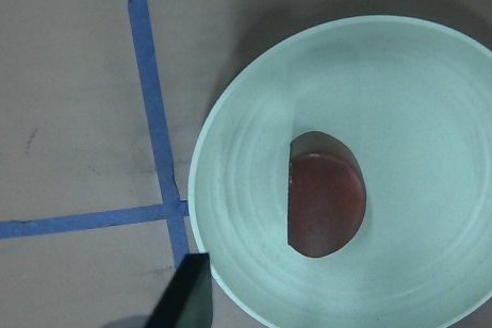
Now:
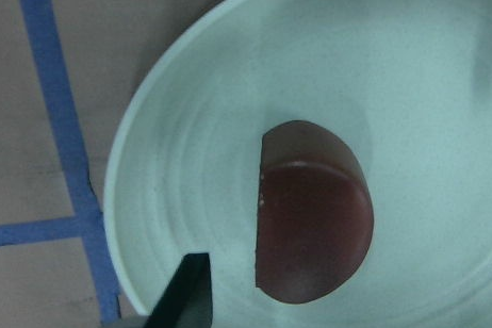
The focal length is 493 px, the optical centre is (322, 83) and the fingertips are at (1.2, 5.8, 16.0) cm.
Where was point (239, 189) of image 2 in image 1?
[275, 182]
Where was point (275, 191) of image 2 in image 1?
[299, 174]
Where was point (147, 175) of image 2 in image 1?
[214, 171]
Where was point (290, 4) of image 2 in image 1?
[306, 53]
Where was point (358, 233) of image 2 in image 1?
[356, 206]
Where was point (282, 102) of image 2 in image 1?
[303, 119]
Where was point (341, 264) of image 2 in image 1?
[345, 228]
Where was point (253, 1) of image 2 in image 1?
[283, 52]
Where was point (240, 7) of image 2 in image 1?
[274, 56]
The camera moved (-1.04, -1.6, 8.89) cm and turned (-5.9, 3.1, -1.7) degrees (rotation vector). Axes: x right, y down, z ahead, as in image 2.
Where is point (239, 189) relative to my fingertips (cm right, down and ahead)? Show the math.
In image 1: (275, 182)
Lens distortion: small
With the camera's turn undone = (275, 182) rotated by (5.9, -3.1, 1.7) degrees = (247, 129)
Shift in y = 129 - 189 = -60 px
Pixels from centre = 129 - 83 = 46 px
Depth = (focal length * move down - pixels from centre * move ahead) / shift = (493 * (-1.6) - 46 * 8.89) / (-60) = (-788.8 - 408.94) / (-60) = -1197.74 / (-60) = 20.0 cm
Right of the camera = (x - centre x) * depth / focal length = (239 - 322) * 20.0 / 493 = -3.4 cm
Down from the camera = (y - centre y) * depth / focal length = (189 - 83) * 20.0 / 493 = 4.3 cm
From the fingertips = (right, down, depth) - fingertips = (-3.4, 4.3, 20.0) - (1.2, 5.8, 16.0) = (-4.6, -1.5, 4.0) cm
Between the fingers? no
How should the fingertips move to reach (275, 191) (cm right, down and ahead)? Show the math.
In image 1: (299, 174)
Lens distortion: small
With the camera's turn undone = (299, 174) rotated by (5.9, -3.1, 1.7) degrees = (271, 121)
Shift in y = 121 - 191 = -70 px
Pixels from centre = 121 - 83 = 38 px
Depth = (focal length * move down - pixels from centre * move ahead) / shift = (493 * (-1.6) - 38 * 8.89) / (-70) = (-788.8 - 337.82) / (-70) = -1126.62 / (-70) = 16.1 cm
Right of the camera = (x - centre x) * depth / focal length = (275 - 322) * 16.1 / 493 = -1.5 cm
Down from the camera = (y - centre y) * depth / focal length = (191 - 83) * 16.1 / 493 = 3.5 cm
From the fingertips = (right, down, depth) - fingertips = (-1.5, 3.5, 16.1) - (1.2, 5.8, 16.0) = (-2.7, -2.3, 0.1) cm
Between the fingers? no
